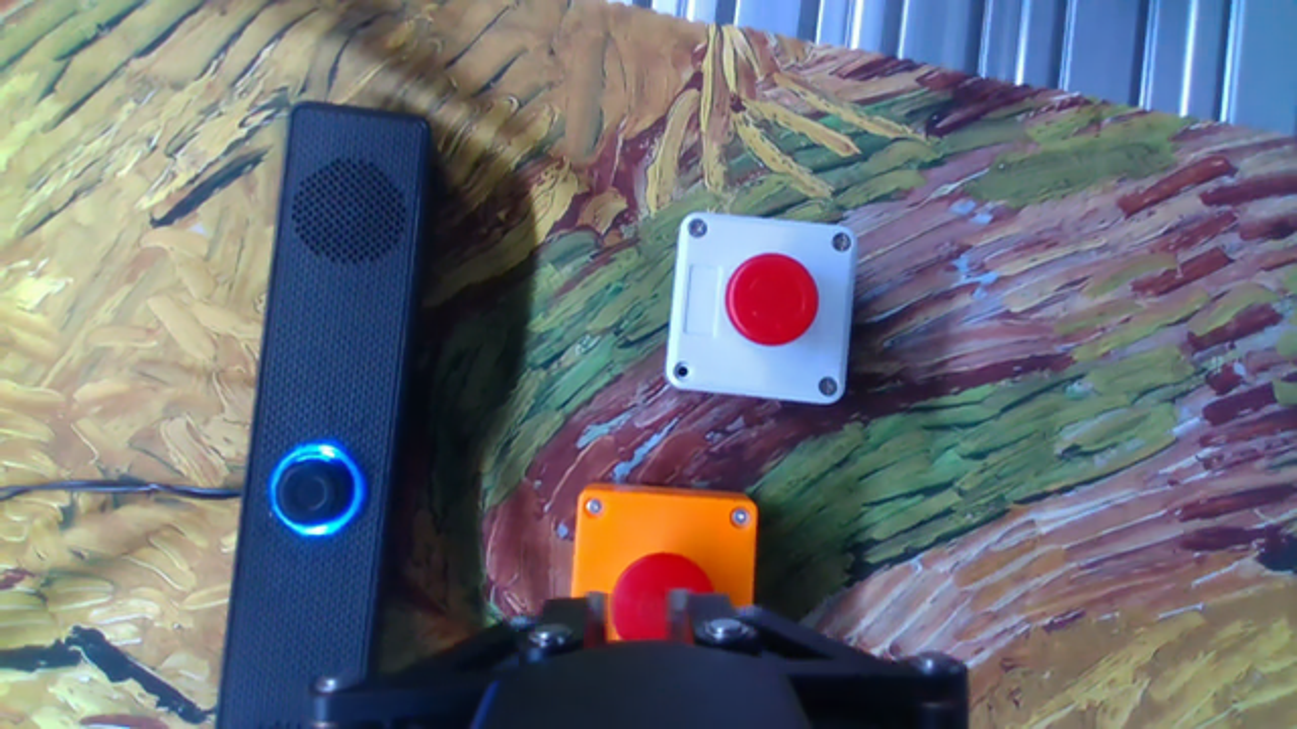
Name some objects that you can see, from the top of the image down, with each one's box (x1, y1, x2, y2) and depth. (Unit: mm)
1. black speaker: [217, 103, 432, 729], 372 mm
2. orange push button box: [571, 484, 758, 640], 360 mm

